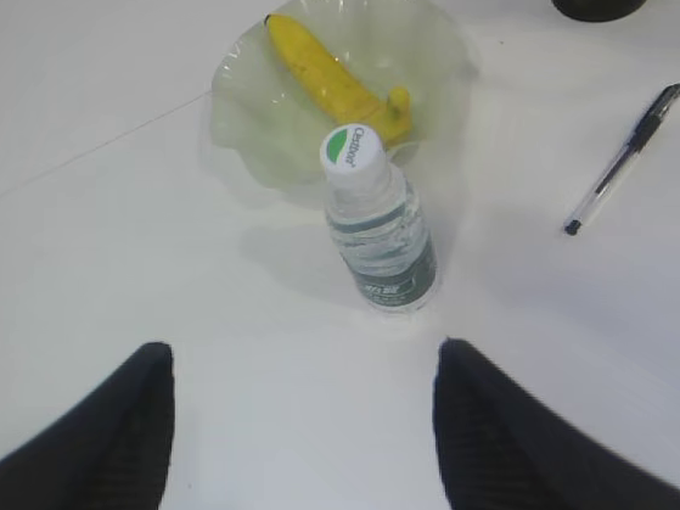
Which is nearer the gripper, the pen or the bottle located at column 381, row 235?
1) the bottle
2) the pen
1
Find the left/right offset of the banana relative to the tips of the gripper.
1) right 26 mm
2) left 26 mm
1
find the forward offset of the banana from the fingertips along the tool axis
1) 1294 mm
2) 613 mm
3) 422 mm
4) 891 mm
3
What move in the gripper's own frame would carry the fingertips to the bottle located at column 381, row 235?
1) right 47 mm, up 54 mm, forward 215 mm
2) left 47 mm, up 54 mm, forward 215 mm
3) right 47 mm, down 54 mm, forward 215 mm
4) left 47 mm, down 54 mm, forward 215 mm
3
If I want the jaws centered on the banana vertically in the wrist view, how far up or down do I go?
Up 5 mm
